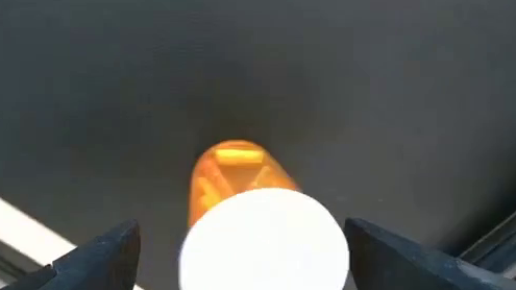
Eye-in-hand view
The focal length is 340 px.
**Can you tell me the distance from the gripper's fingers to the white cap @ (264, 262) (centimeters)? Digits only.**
1.2

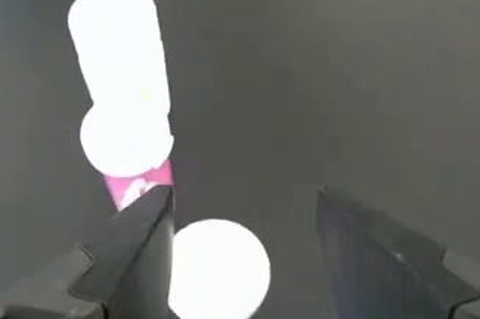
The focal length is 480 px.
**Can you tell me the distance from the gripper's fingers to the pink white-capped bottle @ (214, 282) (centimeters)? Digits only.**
2.3

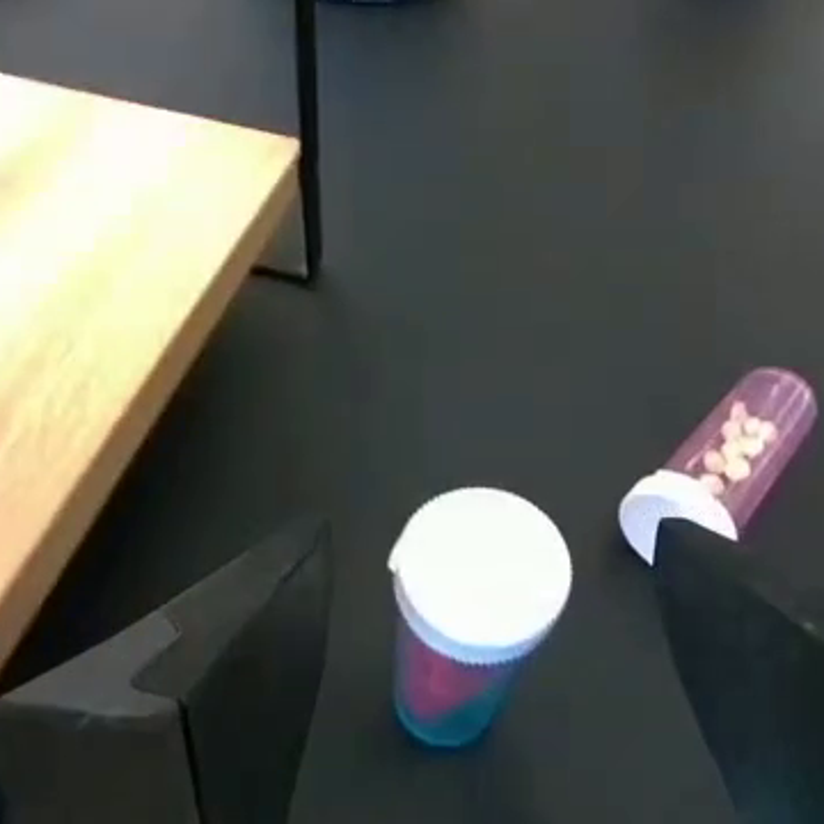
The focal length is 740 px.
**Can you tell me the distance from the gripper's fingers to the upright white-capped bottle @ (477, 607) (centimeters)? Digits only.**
1.0

